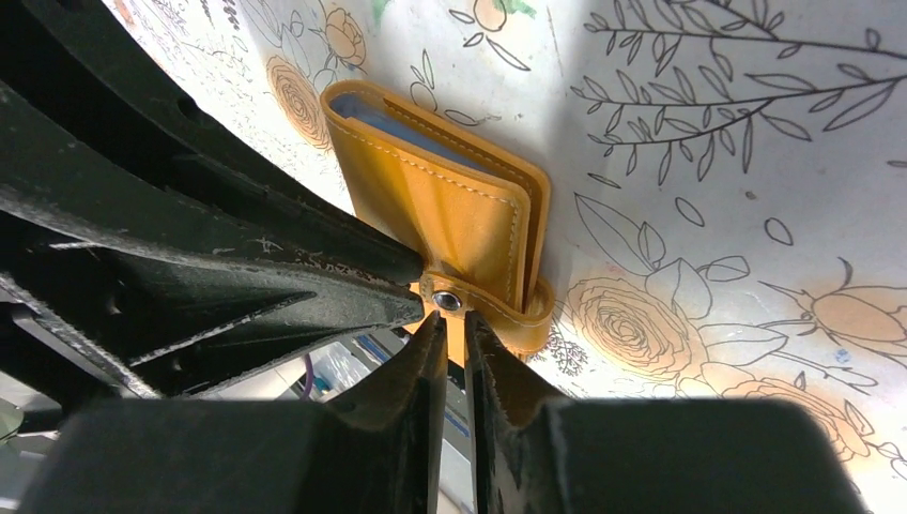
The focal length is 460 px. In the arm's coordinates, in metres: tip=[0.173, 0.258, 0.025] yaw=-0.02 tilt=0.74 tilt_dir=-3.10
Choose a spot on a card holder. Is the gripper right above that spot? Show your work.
Card holder: pixel (448, 193)
Going straight down, the gripper lands at: (459, 314)
Gap right in the picture ~ -0.008 m
Gap up in the picture ~ 0.046 m
Picture right, in the arm's axes = (cos(yaw), sin(yaw)) = (cos(-0.02), sin(-0.02)) = (1.000, -0.020)
Picture up, in the arm's axes = (-sin(yaw), cos(yaw)) = (0.020, 1.000)
Move = gap right * picture right + gap up * picture up = -0.008 * (1.000, -0.020) + 0.046 * (0.020, 1.000) = (-0.007, 0.046) m
Goal = tip + move = (0.173, 0.258) + (-0.007, 0.046) = (0.166, 0.304) m
Distance to move = sqrt((-0.007)**2 + 0.046**2) = 0.047 m
Lined up (within 0.02 m)? 0.047 >= 0.02, so no
